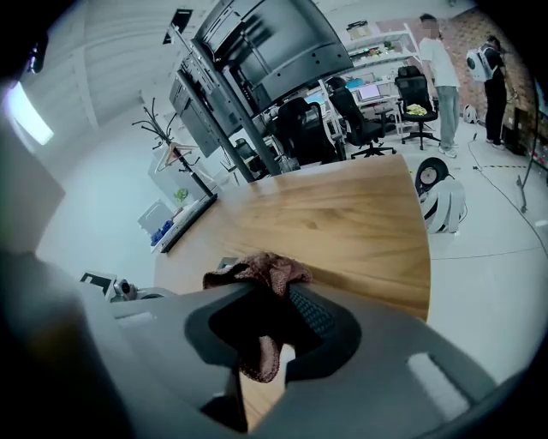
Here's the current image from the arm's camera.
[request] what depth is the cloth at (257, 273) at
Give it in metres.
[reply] From the viewpoint of this photo, the cloth at (257, 273) is 0.096 metres away.
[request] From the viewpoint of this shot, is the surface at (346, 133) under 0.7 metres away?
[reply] No
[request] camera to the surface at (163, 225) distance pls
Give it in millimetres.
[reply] The range from the camera to the surface at (163, 225) is 921 millimetres.
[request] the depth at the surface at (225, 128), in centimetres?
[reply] Seen from the camera, the surface at (225, 128) lies at a depth of 64.6 centimetres.
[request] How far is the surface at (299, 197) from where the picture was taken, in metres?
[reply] From the lens, the surface at (299, 197) is about 0.282 metres away.
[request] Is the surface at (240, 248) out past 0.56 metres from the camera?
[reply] No
